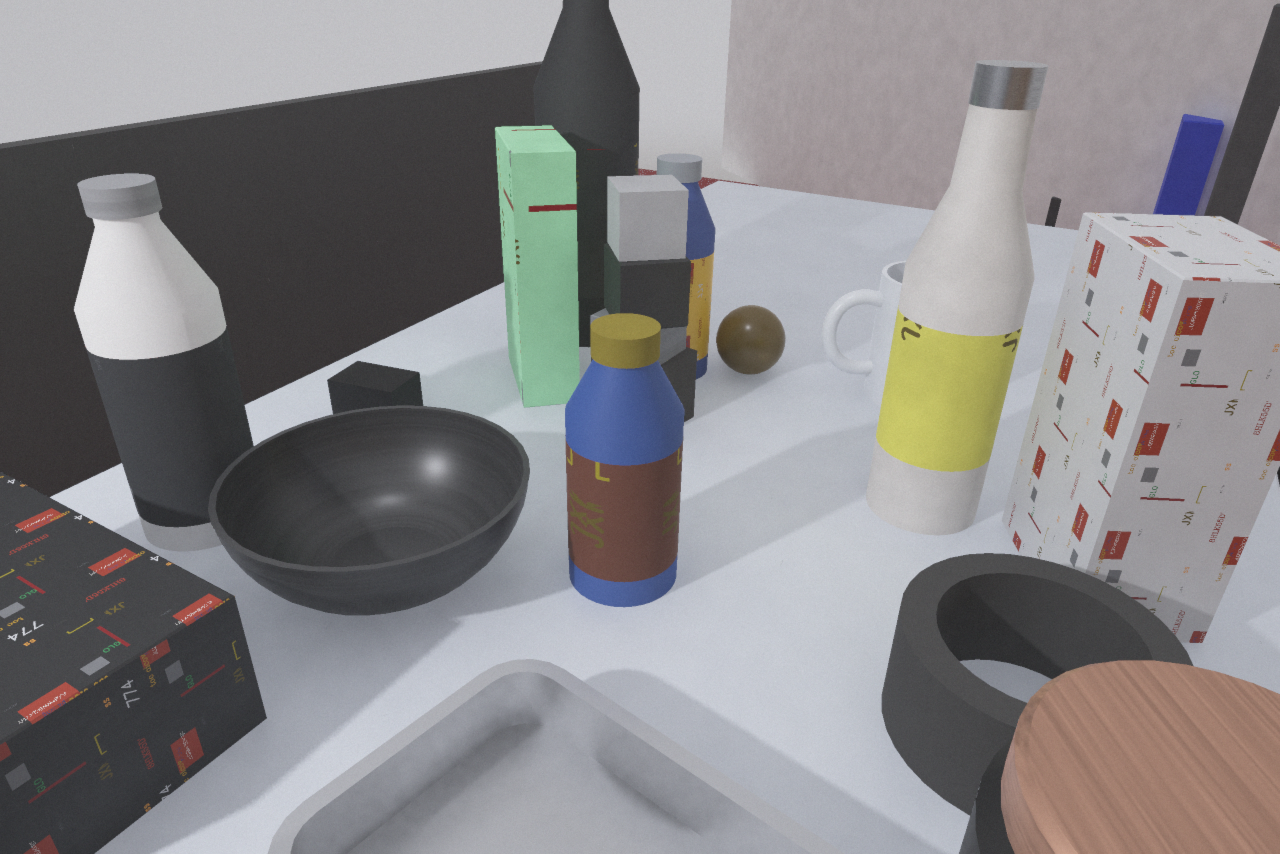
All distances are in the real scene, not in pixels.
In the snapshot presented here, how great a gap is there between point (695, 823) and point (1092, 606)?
0.181m

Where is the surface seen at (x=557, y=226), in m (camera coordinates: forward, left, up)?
(0.530, 0.051, 0.123)

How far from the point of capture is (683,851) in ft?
0.963

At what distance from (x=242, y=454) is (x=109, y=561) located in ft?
0.326

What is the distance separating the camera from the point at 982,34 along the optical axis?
3.094 m

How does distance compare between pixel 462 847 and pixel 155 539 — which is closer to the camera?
pixel 462 847

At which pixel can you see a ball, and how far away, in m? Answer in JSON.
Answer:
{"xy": [750, 339], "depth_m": 0.604}

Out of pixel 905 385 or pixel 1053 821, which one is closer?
pixel 1053 821

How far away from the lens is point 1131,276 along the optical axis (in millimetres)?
349

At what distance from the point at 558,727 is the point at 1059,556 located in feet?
0.798

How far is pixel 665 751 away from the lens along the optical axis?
29.6 cm

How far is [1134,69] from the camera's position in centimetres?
256.7

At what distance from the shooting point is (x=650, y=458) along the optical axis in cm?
37.1

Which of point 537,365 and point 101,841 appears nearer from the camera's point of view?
point 101,841

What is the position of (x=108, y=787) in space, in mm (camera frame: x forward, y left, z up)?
(289, 178, -121)

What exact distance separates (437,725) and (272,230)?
2.360 ft

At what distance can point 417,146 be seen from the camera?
1034 mm

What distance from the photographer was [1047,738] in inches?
5.96
